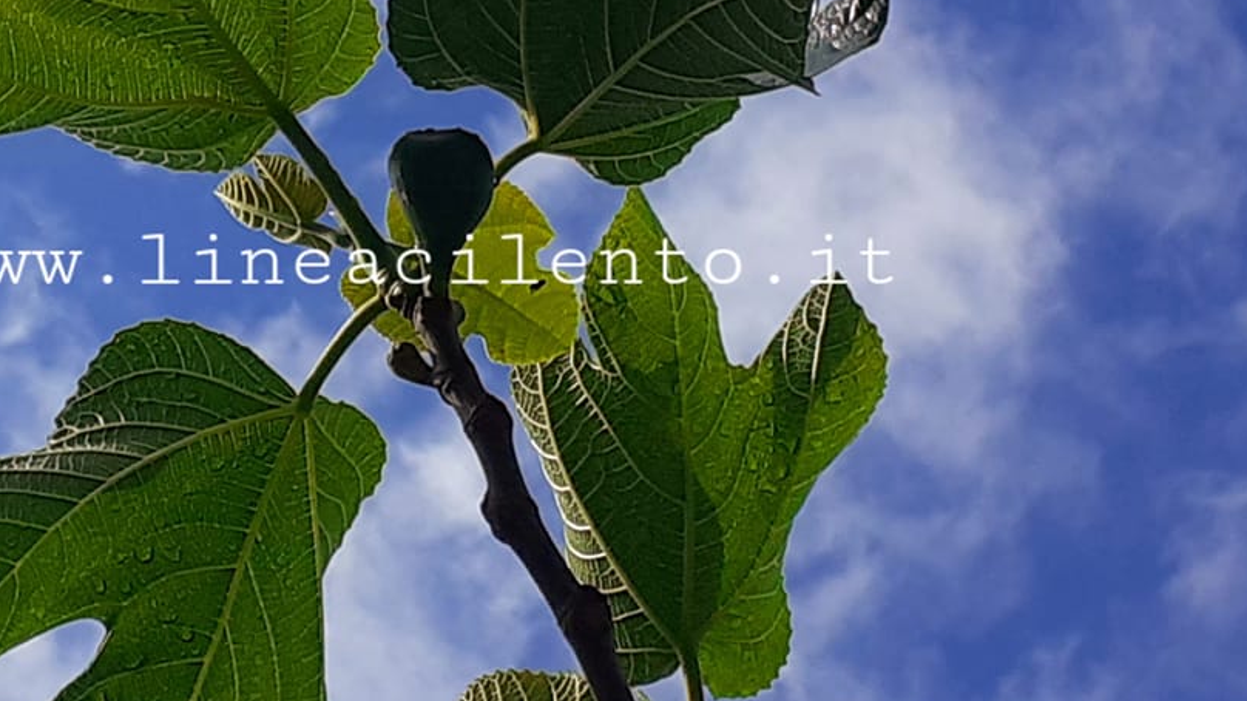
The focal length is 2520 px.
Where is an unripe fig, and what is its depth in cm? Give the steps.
Position in the image: (443, 189)
Endpoints: (440, 132), (445, 283)
Size in pixels = sqrt((445 - 440)^2 + (283 - 132)^2) = 151 px
Physical size: about 3.9 cm
Distance = focal length * physical size / size in pixels = 2520 * 3.9 / 151 = 65.1 cm
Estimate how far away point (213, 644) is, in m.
0.71
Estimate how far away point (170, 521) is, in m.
0.71
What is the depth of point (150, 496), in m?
0.71
